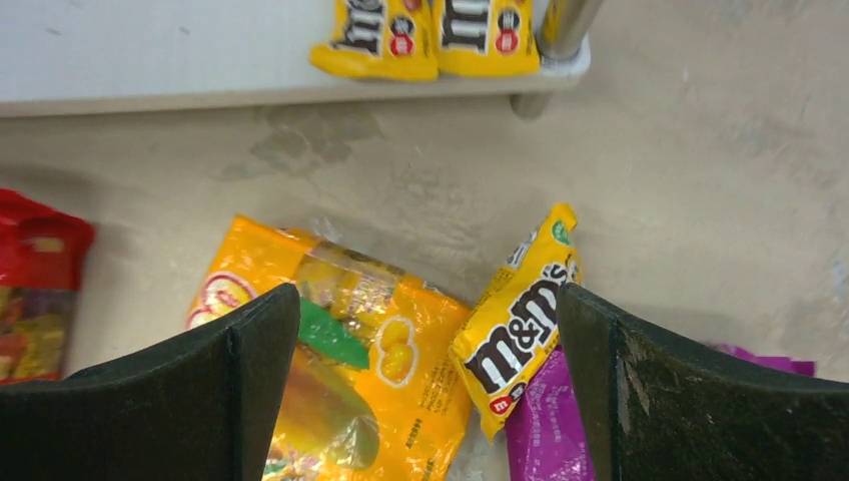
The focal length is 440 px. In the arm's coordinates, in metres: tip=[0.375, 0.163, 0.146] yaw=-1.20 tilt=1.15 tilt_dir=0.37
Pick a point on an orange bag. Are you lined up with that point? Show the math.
Orange bag: pixel (340, 371)
Where the gripper would land if lowered straight down: (431, 315)
Offset right in the picture ≈ -0.045 m
Offset up in the picture ≈ -0.028 m
Picture right, in the arm's axes = (cos(yaw), sin(yaw)) = (cos(-1.20), sin(-1.20)) = (0.362, -0.932)
Picture up, in the arm's axes = (-sin(yaw), cos(yaw)) = (0.932, 0.362)
Move = offset right × picture right + offset up × picture up = -0.045 × (0.362, -0.932) + (-0.028) × (0.932, 0.362) = (-0.042, 0.032) m
Target = tip + move = (0.375, 0.163) + (-0.042, 0.032) = (0.333, 0.195) m
Length of the move = √((-0.042)² + 0.032²) = 0.053 m
Lined up (within 0.02 m)? 0.053 ≥ 0.02, so no
